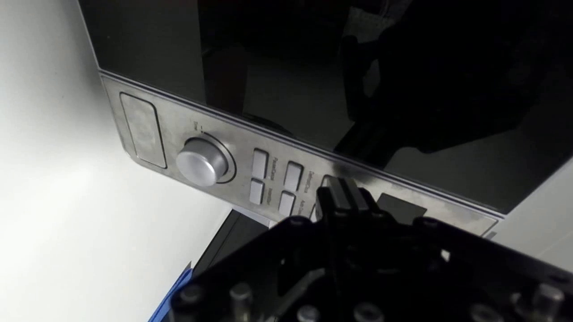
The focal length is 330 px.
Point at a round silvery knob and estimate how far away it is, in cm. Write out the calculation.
Location: (203, 162)
Edges: (182, 148), (221, 177)
Size in pixels = √((221 − 182)² + (177 − 148)²) = 49 px
Real size ≈ 2.9 cm
Distance = focal length × real size / size in pixels = 330 × 2.9 / 49 = 19.5 cm
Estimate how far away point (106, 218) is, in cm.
29.6
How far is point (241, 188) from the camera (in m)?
0.22
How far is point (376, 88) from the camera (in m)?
0.14
